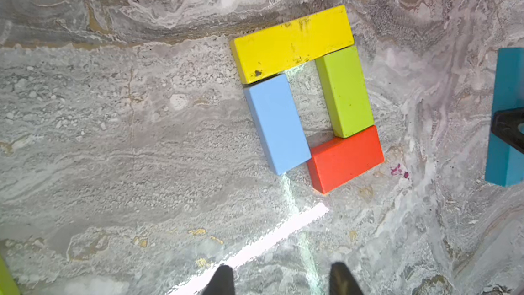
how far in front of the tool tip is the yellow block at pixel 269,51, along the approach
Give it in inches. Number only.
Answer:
5.4
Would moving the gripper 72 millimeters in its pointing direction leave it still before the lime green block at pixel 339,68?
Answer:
Yep.
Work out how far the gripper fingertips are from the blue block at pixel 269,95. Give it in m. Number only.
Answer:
0.126
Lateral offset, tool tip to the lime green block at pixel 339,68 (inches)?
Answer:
right: 1.7
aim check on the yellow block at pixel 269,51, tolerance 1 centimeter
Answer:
Nope.
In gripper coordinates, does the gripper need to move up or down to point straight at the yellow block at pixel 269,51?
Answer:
up
